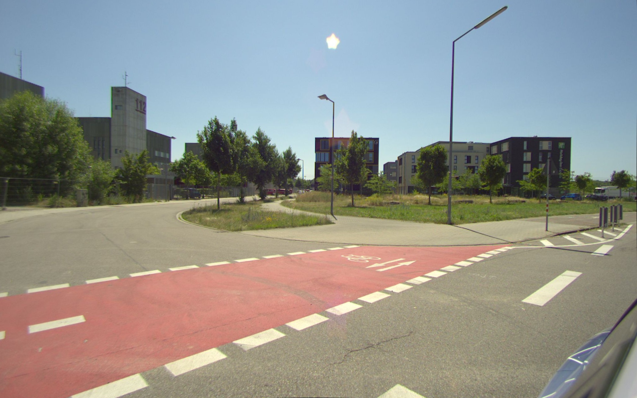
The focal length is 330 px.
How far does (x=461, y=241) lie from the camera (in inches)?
411

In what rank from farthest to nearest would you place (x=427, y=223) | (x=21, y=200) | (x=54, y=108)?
1. (x=54, y=108)
2. (x=21, y=200)
3. (x=427, y=223)

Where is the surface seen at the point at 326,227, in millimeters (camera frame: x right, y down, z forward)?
(525, 1313, 14105)

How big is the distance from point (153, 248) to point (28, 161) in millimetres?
23936

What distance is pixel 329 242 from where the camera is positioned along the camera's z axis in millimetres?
10355

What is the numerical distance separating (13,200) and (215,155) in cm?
1692

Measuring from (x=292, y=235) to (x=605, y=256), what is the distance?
8.73 metres

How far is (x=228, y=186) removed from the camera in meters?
67.8

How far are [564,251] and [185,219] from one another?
51.1ft

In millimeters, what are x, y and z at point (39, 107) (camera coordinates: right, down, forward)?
(-21953, -6714, 26283)

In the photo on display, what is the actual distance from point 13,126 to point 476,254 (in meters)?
32.8

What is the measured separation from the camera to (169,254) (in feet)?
25.3

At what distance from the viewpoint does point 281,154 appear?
2587 inches

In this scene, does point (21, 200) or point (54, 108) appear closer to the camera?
point (21, 200)

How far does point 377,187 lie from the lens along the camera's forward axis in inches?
2794

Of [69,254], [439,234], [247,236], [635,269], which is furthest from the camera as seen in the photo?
[439,234]

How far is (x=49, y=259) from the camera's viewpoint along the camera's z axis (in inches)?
283

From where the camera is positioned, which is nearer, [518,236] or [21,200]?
[518,236]

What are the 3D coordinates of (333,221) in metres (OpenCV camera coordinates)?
(0.96, 1.24, 16.25)

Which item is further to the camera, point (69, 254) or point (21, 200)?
point (21, 200)

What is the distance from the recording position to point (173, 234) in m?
11.2

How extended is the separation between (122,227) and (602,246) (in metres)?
16.6

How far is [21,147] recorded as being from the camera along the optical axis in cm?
2530
